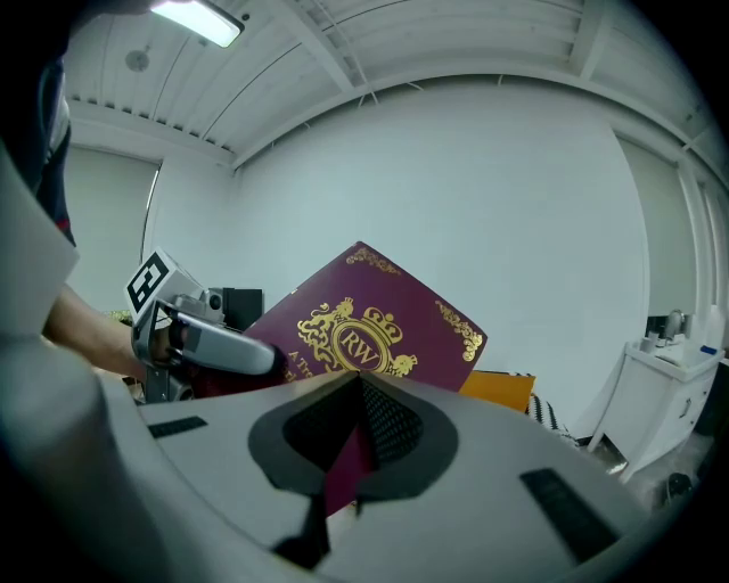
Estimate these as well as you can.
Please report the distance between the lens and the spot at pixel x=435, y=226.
35.8 in
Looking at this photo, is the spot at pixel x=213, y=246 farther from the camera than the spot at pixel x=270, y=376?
Yes
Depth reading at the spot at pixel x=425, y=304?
5.4 in
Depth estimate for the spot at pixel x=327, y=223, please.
48.3 in
